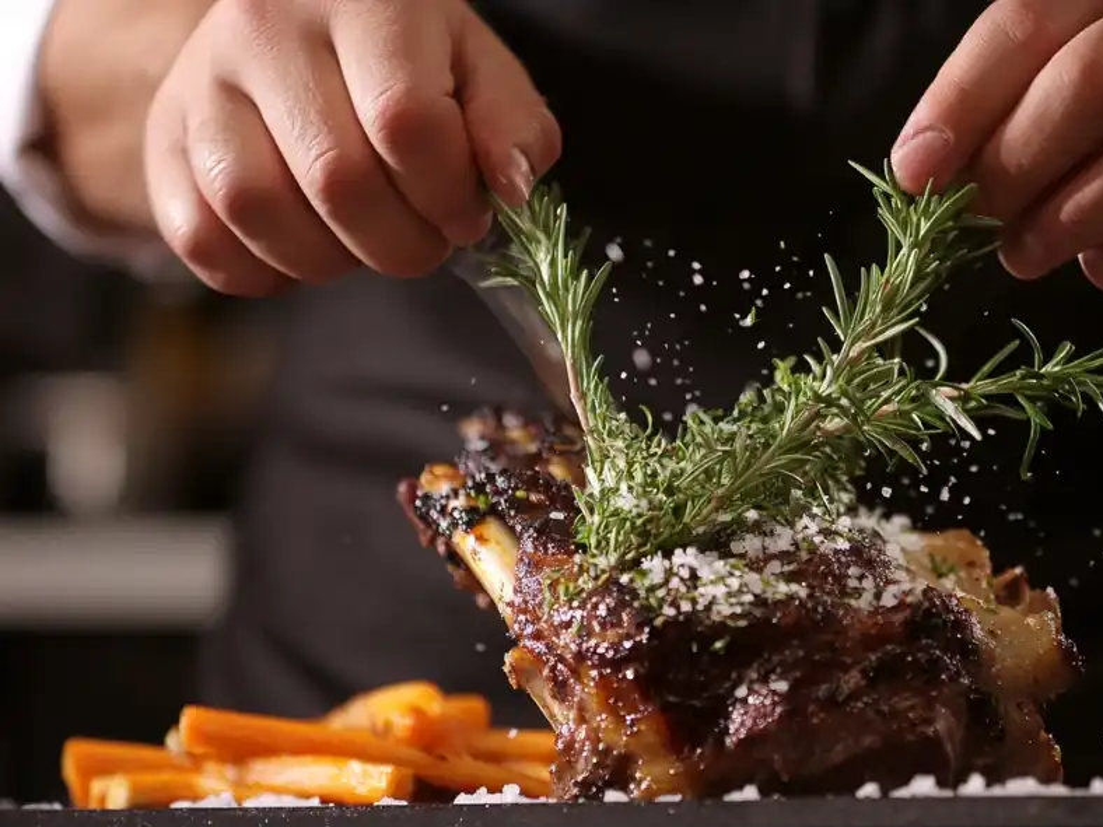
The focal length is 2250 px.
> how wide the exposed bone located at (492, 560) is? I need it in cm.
1.2 cm.
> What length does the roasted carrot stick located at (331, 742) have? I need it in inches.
3.4 in.
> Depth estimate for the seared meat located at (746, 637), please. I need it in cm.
45.9 cm.
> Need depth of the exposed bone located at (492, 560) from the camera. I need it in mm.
493 mm.
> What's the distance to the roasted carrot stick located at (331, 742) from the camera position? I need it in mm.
515 mm.
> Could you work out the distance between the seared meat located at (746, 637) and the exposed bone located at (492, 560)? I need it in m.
0.066 m.
